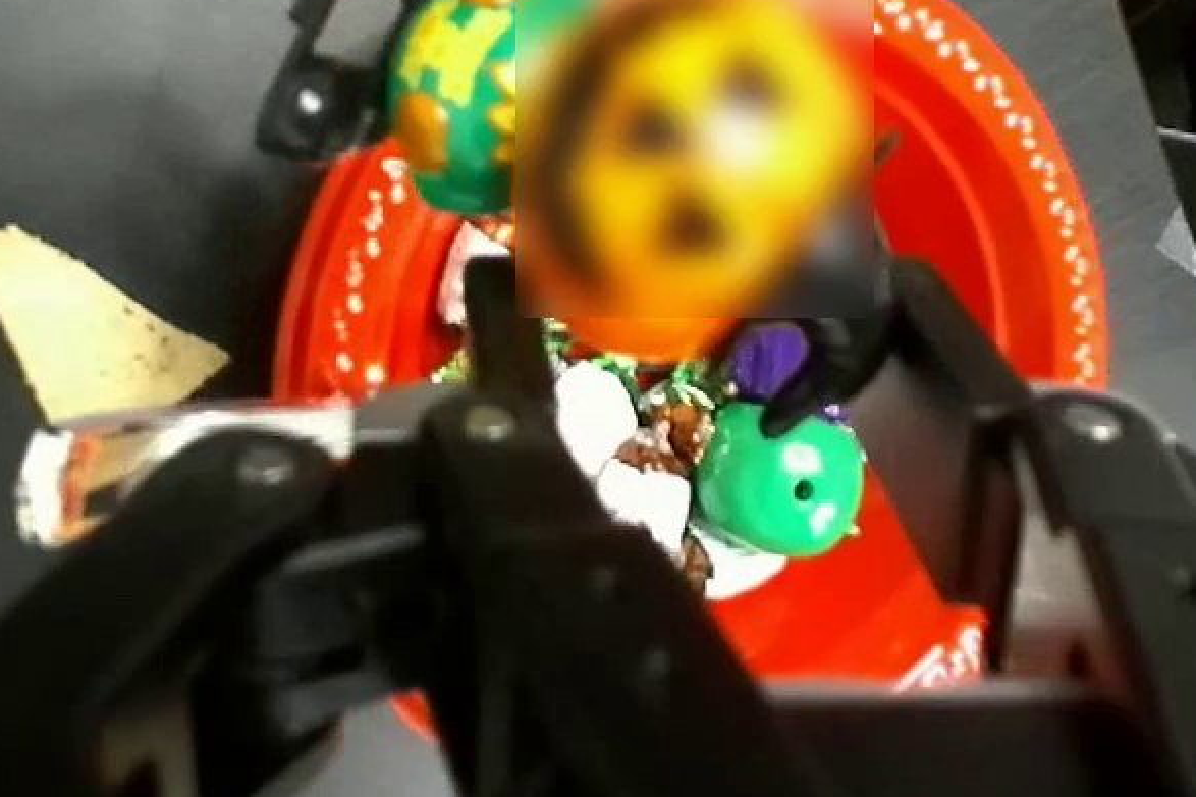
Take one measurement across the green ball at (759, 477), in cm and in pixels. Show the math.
True span ≈ 3.3 cm
Endpoints: (697, 465), (859, 497)
Apparent span = √((859 - 697)² + (497 - 465)²) = 165 px
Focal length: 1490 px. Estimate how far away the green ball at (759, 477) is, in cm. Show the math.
Depth = focal length · true span / apparent span = 1490 · 3.3 / 165 = 29.8 cm
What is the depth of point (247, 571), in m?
0.107
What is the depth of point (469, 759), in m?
0.113
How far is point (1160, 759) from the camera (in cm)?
8.1
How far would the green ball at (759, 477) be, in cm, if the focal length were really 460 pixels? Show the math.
Depth = focal length · true span / apparent span = 460 · 3.3 / 165 = 9.2 cm
